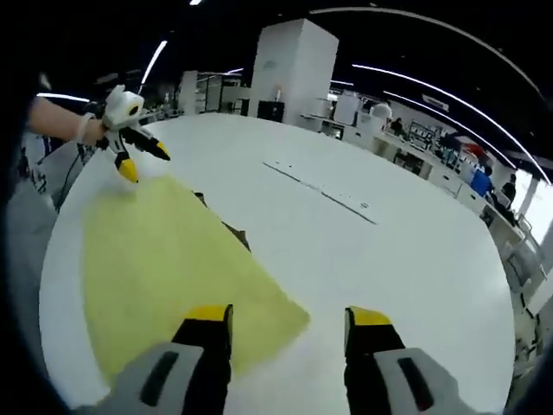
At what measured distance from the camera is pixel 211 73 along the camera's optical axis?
409.9cm

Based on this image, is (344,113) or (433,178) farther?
(344,113)

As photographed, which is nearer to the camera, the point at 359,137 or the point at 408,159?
the point at 359,137

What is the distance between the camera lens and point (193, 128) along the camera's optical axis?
764mm

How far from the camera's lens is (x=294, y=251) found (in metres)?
0.211

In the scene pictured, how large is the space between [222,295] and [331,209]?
0.715 feet

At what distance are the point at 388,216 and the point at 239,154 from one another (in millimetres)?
394

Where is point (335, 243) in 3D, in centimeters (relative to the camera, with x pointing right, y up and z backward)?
(6.5, -2.9, -23.2)

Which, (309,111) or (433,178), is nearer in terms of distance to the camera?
(433,178)

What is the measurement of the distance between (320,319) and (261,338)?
56 millimetres

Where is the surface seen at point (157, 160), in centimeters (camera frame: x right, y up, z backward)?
(-35.1, 16.8, -38.9)

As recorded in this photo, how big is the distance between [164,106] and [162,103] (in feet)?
0.486

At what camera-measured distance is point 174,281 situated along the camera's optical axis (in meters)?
0.147

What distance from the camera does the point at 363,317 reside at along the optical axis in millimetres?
82

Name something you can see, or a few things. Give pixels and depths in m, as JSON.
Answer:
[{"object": "template", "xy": [235, 233], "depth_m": 0.214}, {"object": "strip", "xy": [320, 192], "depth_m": 0.340}, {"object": "white pillar", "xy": [289, 69], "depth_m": 1.963}, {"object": "garment", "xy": [163, 260], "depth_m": 0.162}]

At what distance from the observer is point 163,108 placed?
12.887 ft

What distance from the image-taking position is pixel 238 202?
10.83 inches

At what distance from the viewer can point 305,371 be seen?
106 millimetres
